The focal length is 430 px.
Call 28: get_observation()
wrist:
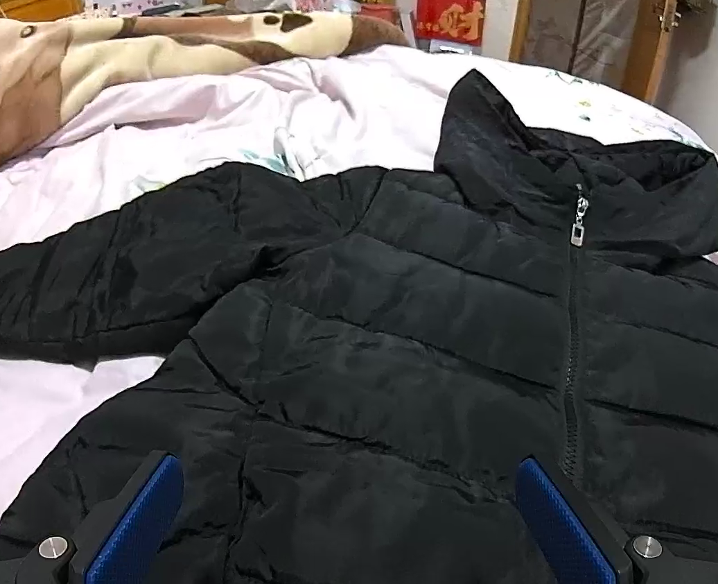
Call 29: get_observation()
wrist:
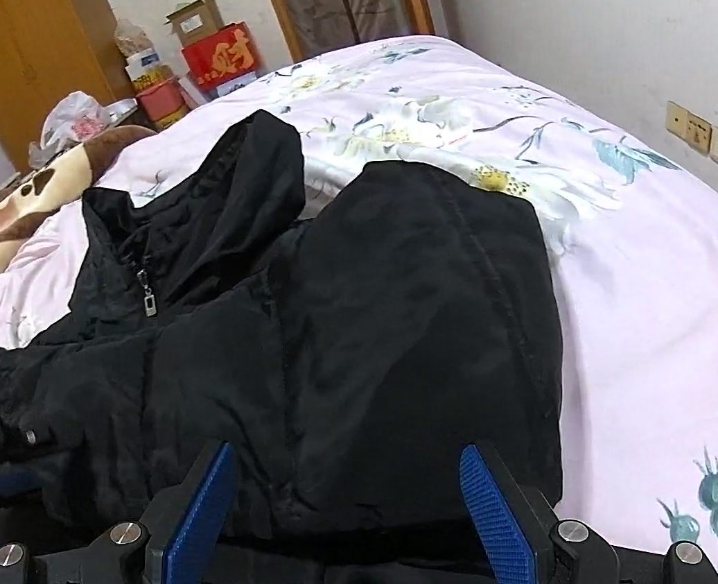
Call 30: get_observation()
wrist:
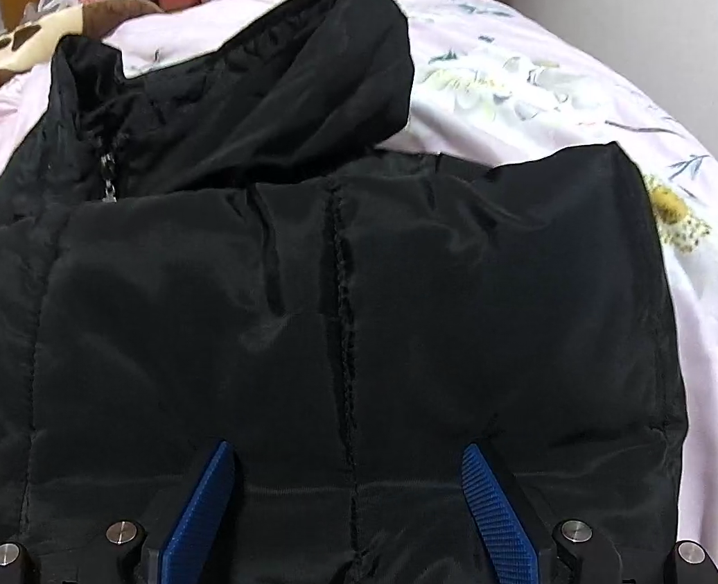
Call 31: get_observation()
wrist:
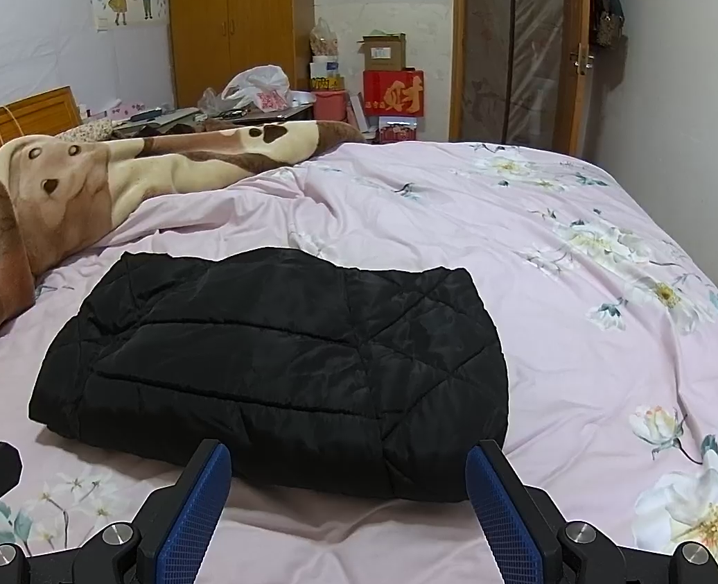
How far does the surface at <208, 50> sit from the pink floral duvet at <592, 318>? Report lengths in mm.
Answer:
2585 millimetres
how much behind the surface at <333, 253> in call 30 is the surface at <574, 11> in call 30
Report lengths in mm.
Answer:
1207 millimetres
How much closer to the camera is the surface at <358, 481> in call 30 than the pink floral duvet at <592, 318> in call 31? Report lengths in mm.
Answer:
467 millimetres
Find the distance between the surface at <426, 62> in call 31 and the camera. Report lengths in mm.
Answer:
2596 millimetres
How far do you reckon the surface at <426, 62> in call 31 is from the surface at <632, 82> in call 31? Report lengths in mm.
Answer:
1354 millimetres
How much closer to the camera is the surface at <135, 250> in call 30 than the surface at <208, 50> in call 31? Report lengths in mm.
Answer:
2095 millimetres
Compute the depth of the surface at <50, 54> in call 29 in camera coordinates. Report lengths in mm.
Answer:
1590 millimetres
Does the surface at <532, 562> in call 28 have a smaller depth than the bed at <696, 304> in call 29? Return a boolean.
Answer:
true
